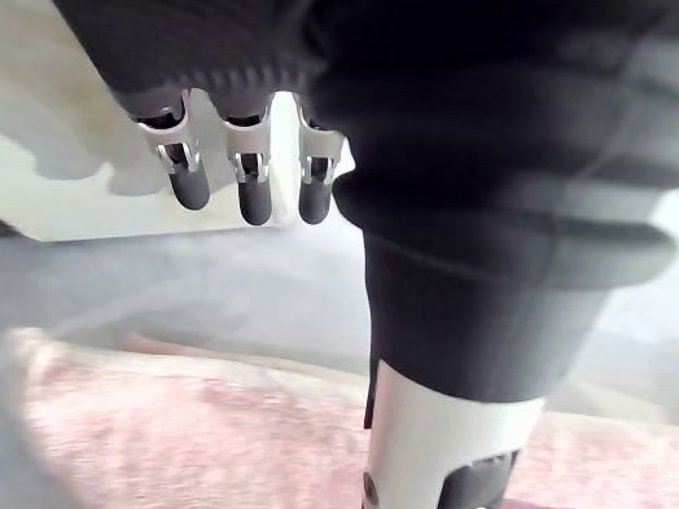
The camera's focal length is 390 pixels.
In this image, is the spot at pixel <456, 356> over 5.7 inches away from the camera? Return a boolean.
False

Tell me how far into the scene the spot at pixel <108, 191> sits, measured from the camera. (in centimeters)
18.5 centimeters from the camera.

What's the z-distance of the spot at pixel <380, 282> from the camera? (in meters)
The camera is 0.066 meters from the spot at pixel <380, 282>.

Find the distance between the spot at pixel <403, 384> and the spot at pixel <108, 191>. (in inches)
Roughly 6.9 inches.

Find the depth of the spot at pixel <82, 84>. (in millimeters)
The camera is 125 millimeters from the spot at pixel <82, 84>.

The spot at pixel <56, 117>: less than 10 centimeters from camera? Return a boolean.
False

